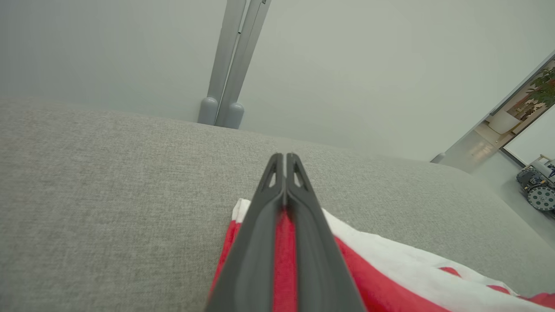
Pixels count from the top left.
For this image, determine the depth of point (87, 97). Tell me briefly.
17.3 inches or so.
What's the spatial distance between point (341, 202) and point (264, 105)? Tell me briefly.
Close to 15.6 inches.
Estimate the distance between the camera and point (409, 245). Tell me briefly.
7.9 inches or so.
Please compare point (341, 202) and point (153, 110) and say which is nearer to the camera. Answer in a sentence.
The nearer one is point (341, 202).
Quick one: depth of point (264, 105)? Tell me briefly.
Looks like 21.9 inches.
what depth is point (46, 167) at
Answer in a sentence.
I'd say 5.1 inches.
